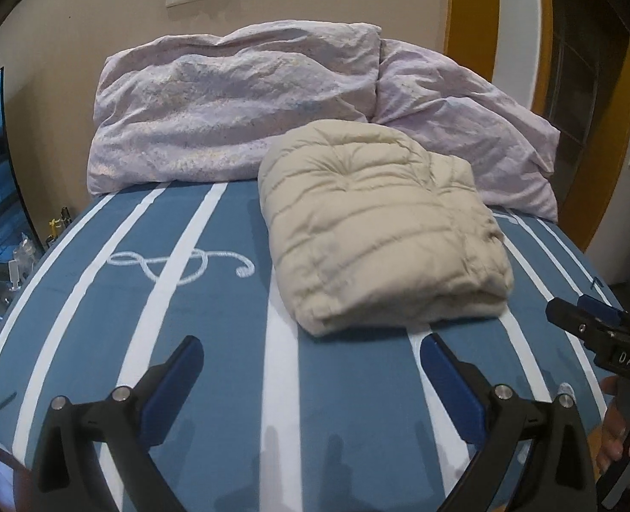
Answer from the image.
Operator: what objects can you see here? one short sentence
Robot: A folded puffy item, pillows, a striped sheet, two dark gripper jaws, and part of another black device with a hand at the right edge.
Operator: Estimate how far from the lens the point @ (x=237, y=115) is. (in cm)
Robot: I'd estimate 42.7 cm.
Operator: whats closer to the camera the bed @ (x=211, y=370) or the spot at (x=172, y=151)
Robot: It's the bed @ (x=211, y=370).
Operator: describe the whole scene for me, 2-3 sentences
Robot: A cream quilted item is folded into a bundle on a bed with a blue and white striped sheet. Pale purple patterned pillows lean along the back near a beige wall. Dark gripper jaws with blue pads reach in from the bottom, and a hand is partly visible by a black device on the right.
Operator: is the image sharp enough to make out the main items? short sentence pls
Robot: Yes, the main items are clear enough to make out, though the picture is a little soft and the indoor light is fairly muted.
